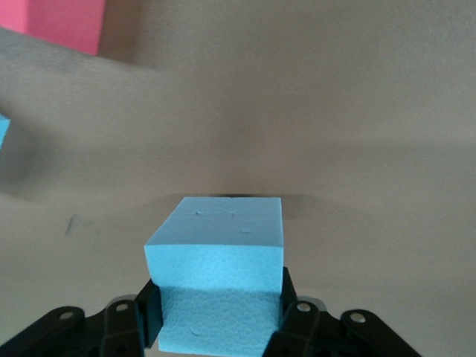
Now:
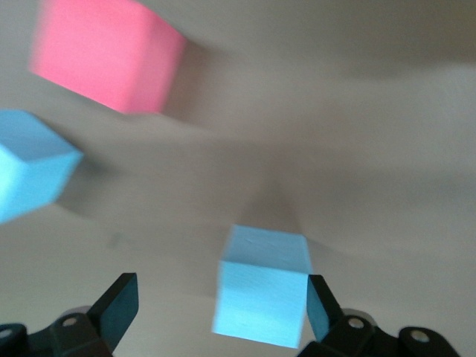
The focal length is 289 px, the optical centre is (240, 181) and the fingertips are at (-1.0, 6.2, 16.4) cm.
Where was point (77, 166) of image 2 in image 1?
[6, 137]
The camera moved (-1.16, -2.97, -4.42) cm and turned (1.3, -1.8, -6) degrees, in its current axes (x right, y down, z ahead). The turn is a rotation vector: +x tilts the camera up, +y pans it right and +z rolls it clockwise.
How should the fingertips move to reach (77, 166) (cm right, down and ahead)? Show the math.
In image 1: (6, 137)
Lens distortion: small
Corrected for the turn = (6, 137) rotated by (-1.3, 1.8, 6) degrees = (27, 122)
Disparity in x = 27 - 77 = -50 px
Pixels from centre = 27 - 240 = -213 px
Depth = (focal length · move right - pixels from centre · move ahead) / disparity = (289 · (-1.16) - (-213) · (-4.42)) / (-50) = (-335.24 - 941.46) / (-50) = -1276.7 / (-50) = 25.5 cm
Right of the camera = (x - centre x) · depth / focal length = (77 - 240) · 25.5 / 289 = -14.4 cm
Down from the camera = (y - centre y) · depth / focal length = (166 - 181) · 25.5 / 289 = -1.3 cm
From the fingertips = (right, down, depth) - fingertips = (-14.4, -1.3, 25.5) - (-1.0, 6.2, 16.4) = (-13.4, -7.5, 9.1) cm
Would closing now pinch that exact spot? no
